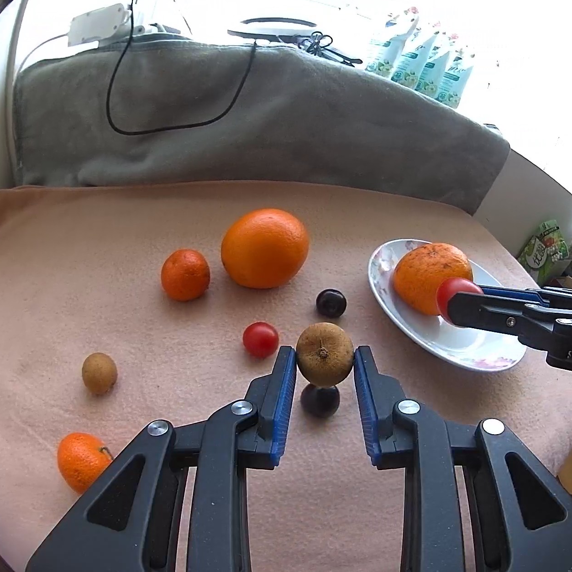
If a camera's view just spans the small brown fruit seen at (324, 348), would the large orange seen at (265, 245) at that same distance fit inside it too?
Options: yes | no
no
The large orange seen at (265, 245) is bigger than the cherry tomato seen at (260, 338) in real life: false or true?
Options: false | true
true
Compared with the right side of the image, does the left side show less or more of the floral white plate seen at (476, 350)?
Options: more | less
less
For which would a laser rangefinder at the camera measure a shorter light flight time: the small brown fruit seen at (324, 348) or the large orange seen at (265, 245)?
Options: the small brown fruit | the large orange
the small brown fruit
